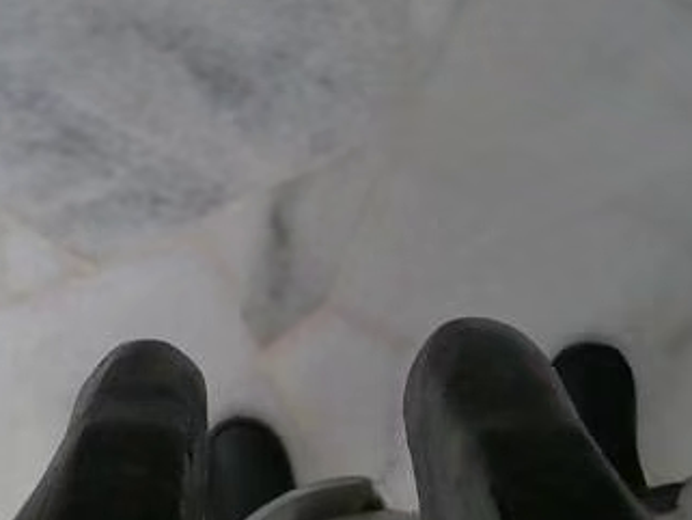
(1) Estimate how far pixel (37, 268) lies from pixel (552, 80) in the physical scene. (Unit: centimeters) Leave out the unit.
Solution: 39.2
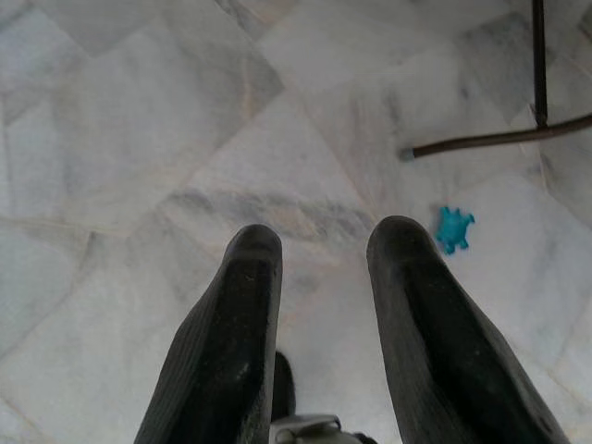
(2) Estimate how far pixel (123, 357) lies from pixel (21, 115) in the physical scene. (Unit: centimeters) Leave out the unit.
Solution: 51.5
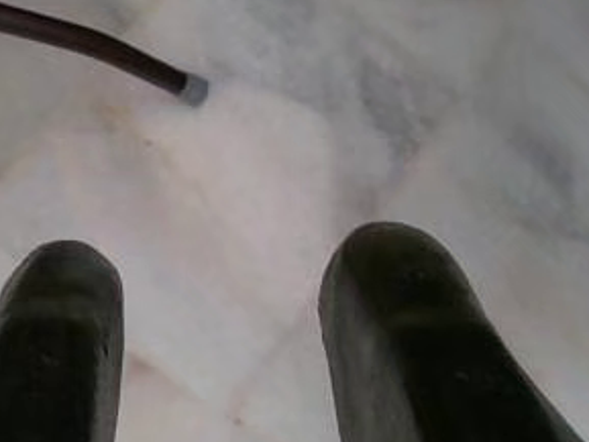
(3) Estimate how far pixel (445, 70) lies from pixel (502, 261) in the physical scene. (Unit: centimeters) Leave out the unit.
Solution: 18.1
